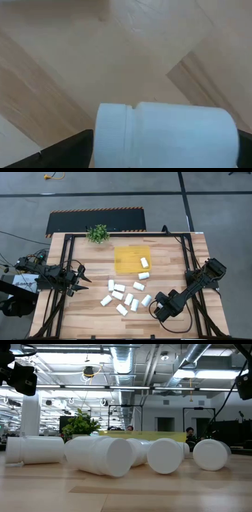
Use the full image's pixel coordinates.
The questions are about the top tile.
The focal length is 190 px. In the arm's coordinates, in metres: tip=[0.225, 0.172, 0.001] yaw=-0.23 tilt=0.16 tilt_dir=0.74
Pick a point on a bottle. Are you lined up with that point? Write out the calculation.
Bottle: pixel (166, 140)
Where the gripper would land: (162, 135)
Offset right in the image ≈ -0.002 m
Offset up in the image ≈ 0.006 m (as if seen from straight overhead; perspective puts the point's pixel below the landing spot)
Image right, in the arm's axes = (cos(yaw), sin(yaw)) = (cos(-0.23), sin(-0.23)) = (0.974, -0.228)
Image up, in the arm's axes = (-sin(yaw), cos(yaw)) = (0.228, 0.974)
Move = offset right × image right + offset up × image up = -0.002 × (0.974, -0.228) + 0.006 × (0.228, 0.974) = (-0.001, 0.006) m
Goal = tip + move = (0.225, 0.172) + (-0.001, 0.006) = (0.224, 0.178) m
Distance to move = √((-0.001)² + 0.006²) = 0.006 m
Lined up (within 0.02 m)? 0.006 < 0.02, so yes
